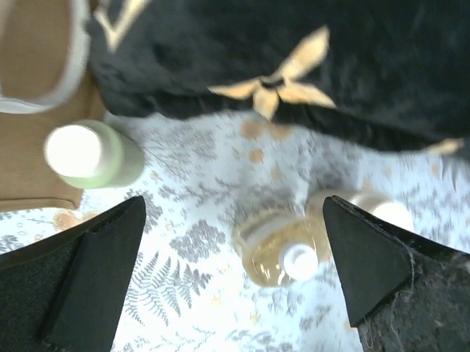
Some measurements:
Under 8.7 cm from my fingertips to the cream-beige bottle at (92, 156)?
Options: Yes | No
No
